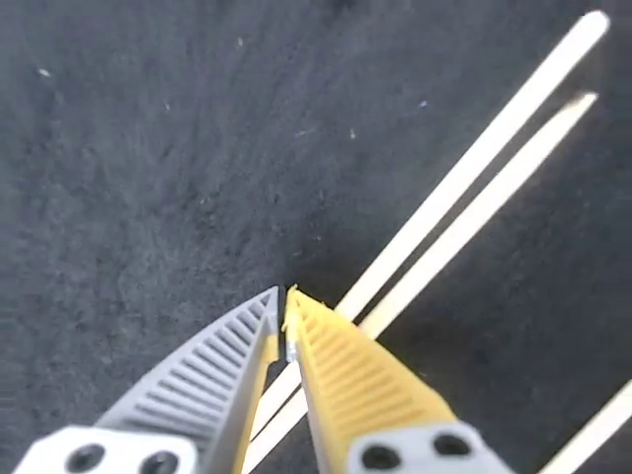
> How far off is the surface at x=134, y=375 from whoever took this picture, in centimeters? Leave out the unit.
12.9
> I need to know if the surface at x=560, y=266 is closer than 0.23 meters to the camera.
Yes.
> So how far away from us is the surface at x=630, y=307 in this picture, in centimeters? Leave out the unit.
12.1
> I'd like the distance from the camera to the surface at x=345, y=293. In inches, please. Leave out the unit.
4.8
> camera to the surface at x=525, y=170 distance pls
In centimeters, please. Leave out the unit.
11.0
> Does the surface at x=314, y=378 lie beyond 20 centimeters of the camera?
No.
